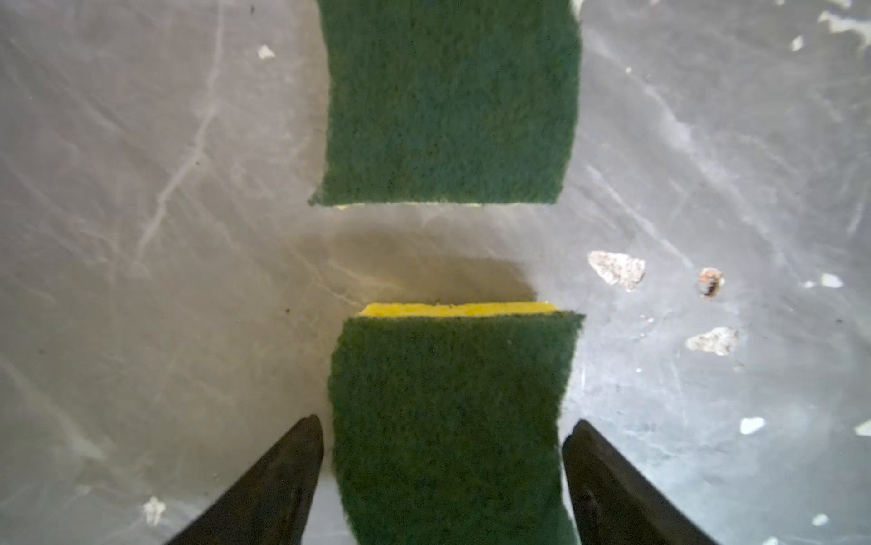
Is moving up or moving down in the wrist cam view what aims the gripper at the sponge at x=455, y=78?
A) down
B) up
B) up
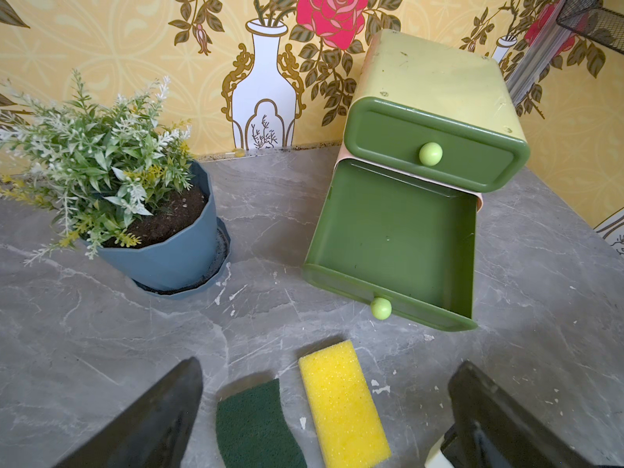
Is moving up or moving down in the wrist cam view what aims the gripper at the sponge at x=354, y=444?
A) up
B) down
B) down
